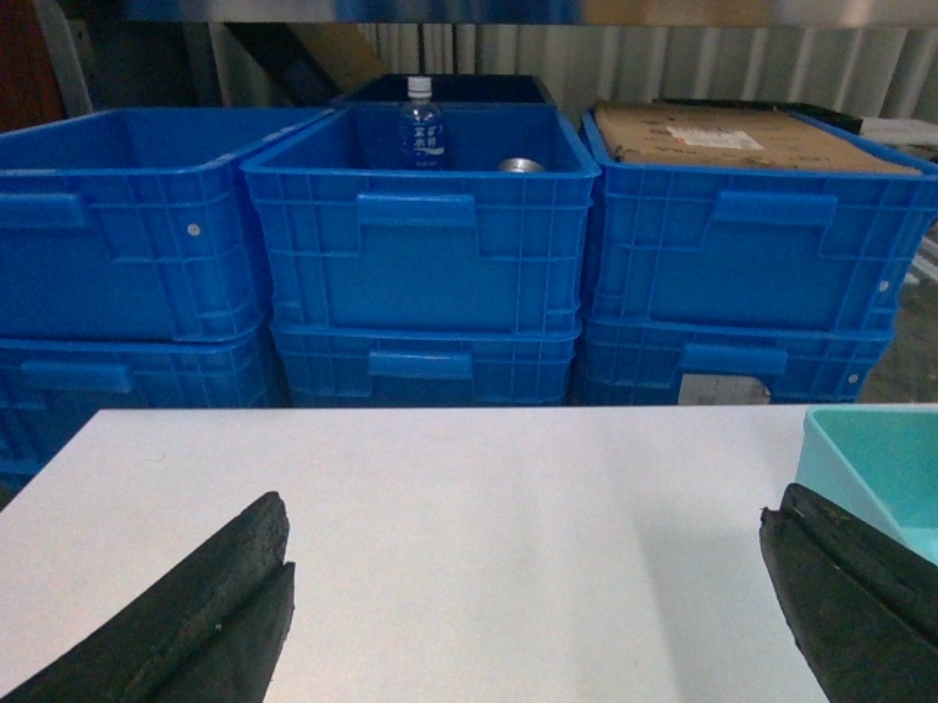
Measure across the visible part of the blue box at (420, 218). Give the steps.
Actual size ≈ 29.2 cm
Endpoints: (261, 217), (585, 220)
Size in the image = sqrt((585 - 261)^2 + (220 - 217)^2) = 324 px
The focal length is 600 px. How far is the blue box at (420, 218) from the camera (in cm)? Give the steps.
Distance from the camera = focal length * actual size / size in the image = 600 * 29.2 / 324 = 54.1 cm
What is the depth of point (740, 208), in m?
0.54
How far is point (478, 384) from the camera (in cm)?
62.0
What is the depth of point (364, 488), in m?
0.48
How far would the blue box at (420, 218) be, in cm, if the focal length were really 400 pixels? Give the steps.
Distance from the camera = focal length * actual size / size in the image = 400 * 29.2 / 324 = 36.0 cm
